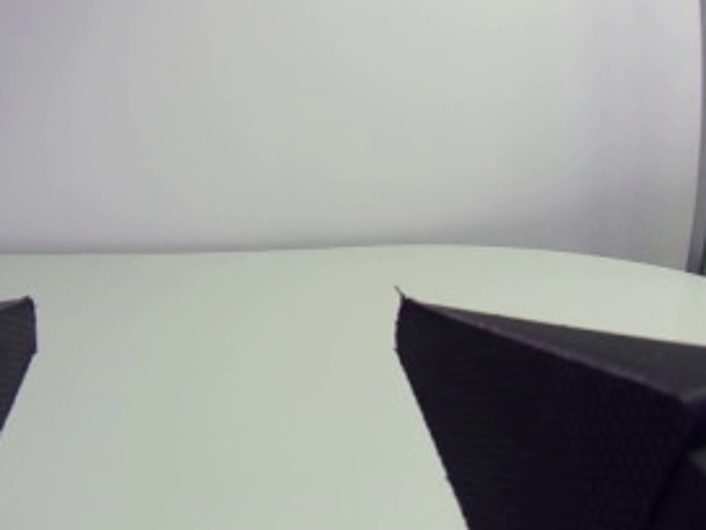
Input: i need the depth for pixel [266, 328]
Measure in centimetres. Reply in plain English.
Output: It's 56.8 cm away.
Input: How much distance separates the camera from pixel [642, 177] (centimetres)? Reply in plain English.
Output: I'd estimate 86.2 cm.
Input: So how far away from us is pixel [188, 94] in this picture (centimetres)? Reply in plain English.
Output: Close to 72.5 cm.
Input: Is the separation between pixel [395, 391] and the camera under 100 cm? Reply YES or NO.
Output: YES
